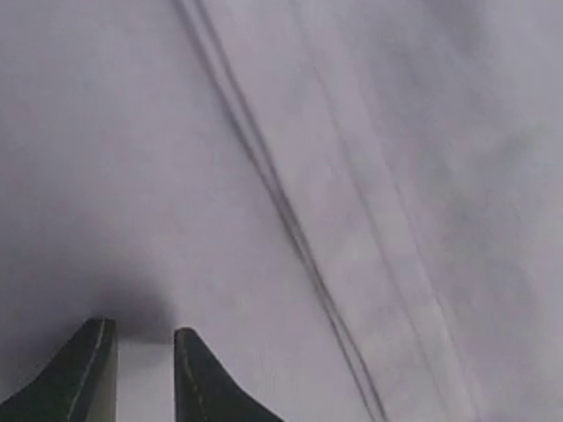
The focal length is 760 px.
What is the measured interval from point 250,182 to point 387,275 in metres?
0.050

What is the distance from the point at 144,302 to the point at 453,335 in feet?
0.301

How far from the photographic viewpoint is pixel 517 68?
0.169 meters

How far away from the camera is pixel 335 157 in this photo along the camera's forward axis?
0.161 metres

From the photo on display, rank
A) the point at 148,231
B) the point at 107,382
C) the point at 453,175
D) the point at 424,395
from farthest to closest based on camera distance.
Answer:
1. the point at 424,395
2. the point at 453,175
3. the point at 148,231
4. the point at 107,382

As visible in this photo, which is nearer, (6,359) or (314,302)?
(6,359)

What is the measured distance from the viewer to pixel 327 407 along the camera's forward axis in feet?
0.666

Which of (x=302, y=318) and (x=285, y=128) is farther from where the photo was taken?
(x=302, y=318)

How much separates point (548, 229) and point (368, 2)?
3.41 inches

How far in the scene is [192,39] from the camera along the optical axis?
0.131 metres

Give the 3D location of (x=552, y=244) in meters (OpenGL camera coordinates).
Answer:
(0.068, -0.009, -0.206)

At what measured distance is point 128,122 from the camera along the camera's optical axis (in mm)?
133

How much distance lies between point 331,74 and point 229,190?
29 mm

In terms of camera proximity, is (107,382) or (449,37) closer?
(107,382)

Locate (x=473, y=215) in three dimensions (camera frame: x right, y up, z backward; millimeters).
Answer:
(44, -1, -188)

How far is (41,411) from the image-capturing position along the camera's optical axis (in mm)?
92

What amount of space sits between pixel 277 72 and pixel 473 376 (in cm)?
12.0

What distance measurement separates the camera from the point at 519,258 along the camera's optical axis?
20.4cm

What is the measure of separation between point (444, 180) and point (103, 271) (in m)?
0.079

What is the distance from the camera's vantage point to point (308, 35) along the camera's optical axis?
0.144 m

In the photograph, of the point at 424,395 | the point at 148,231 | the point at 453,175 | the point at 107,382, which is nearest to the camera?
the point at 107,382

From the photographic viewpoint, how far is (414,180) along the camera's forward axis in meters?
0.175

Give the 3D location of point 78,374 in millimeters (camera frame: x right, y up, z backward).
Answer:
(-30, -24, -108)
